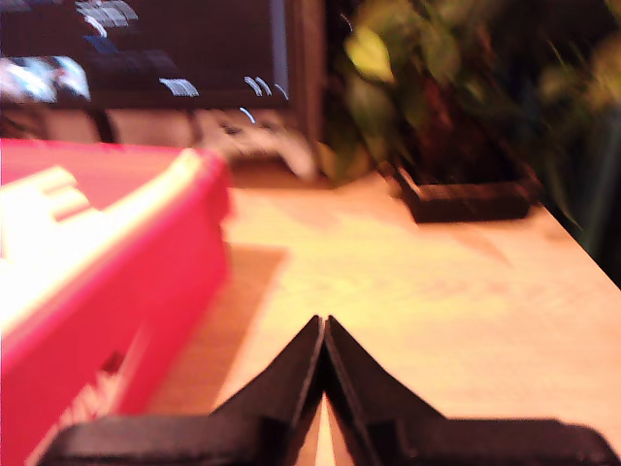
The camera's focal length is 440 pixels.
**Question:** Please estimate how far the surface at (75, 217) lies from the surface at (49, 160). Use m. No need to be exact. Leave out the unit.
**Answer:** 0.11

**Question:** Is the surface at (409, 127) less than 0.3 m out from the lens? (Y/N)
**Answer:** N

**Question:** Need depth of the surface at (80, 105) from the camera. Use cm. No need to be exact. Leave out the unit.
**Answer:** 46

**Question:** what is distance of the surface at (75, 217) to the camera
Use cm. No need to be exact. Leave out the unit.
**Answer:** 26

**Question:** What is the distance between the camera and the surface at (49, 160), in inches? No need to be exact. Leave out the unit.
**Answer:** 13

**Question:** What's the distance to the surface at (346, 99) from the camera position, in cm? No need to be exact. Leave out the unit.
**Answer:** 42

